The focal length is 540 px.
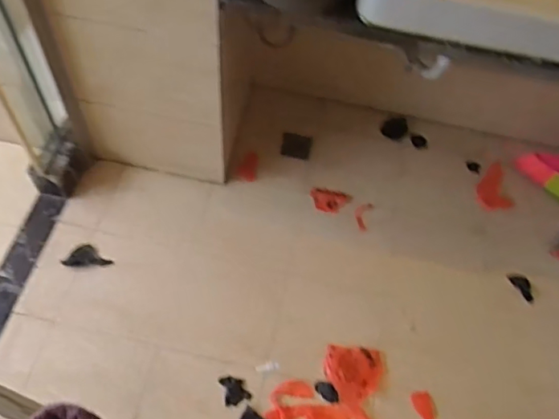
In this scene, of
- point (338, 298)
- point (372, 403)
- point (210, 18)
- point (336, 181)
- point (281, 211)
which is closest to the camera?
point (210, 18)

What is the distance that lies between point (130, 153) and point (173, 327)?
59.4 cm

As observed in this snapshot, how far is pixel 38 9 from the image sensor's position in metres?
1.361

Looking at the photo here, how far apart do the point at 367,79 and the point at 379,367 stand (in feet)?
3.365

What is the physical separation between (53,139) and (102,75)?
0.906 ft

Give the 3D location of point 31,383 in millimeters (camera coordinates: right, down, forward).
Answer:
(-597, 419, 1296)

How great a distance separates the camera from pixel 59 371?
1329mm

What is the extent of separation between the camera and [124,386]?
1331 mm

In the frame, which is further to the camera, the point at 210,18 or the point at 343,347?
the point at 343,347

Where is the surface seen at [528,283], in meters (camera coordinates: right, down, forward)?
(0.881, 0.263, 1.906)

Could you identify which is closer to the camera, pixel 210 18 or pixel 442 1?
pixel 210 18

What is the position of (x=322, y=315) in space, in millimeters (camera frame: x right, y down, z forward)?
(124, 308, 1555)

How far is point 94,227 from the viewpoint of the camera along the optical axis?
1.586 meters

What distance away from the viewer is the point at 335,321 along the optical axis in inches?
61.08

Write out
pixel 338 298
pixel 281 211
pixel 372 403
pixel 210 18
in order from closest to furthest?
pixel 210 18, pixel 372 403, pixel 338 298, pixel 281 211

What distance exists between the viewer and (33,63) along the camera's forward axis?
4.729 ft

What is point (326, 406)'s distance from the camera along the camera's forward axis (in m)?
1.392

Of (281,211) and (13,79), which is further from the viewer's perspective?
(281,211)

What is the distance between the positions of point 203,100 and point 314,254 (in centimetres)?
57.3

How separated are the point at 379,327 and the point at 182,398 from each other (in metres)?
0.582

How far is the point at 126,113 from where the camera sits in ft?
5.203

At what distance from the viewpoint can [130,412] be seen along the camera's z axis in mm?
1308

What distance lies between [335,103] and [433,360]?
1.069 m
